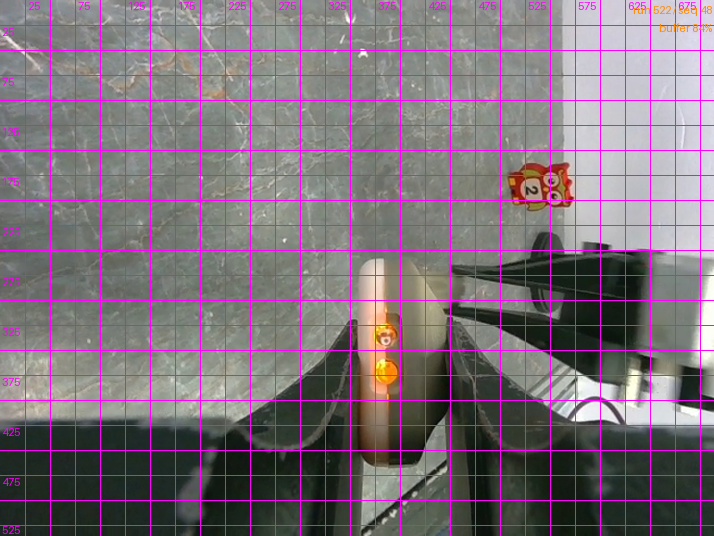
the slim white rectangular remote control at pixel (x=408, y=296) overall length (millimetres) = 47
